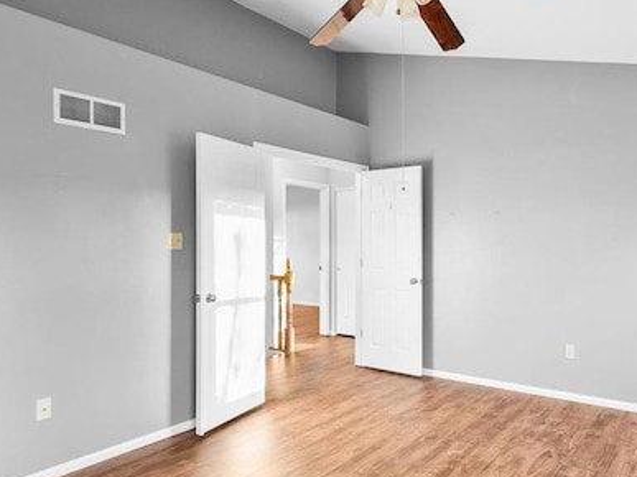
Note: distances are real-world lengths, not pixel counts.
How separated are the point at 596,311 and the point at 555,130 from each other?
1587mm

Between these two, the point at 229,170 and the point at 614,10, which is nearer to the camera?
the point at 614,10

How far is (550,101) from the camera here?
14.5 ft

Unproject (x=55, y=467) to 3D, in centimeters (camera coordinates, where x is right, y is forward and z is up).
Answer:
(-148, 326, -131)

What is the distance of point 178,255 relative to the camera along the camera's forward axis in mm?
3933

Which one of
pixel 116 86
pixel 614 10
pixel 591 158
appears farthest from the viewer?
pixel 591 158

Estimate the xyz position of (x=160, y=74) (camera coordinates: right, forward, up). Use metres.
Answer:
(-1.07, 3.81, 1.13)

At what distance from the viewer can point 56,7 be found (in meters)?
3.75

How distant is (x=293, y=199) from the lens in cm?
1015

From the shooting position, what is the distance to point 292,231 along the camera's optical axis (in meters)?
10.3

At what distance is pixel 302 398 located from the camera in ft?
15.1

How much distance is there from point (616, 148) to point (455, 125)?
1512 mm

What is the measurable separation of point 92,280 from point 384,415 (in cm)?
229

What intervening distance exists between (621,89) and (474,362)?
8.94 ft

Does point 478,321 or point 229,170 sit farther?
point 478,321

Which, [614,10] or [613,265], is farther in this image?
[613,265]

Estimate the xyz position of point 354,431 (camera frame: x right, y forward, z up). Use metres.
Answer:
(0.27, 3.79, -1.37)

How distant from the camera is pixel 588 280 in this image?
167 inches

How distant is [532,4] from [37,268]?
338 centimetres

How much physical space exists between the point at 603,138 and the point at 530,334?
1796 millimetres

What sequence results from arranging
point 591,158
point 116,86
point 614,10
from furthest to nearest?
point 591,158, point 116,86, point 614,10

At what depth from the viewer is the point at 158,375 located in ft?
12.5

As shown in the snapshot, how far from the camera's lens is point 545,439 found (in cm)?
350
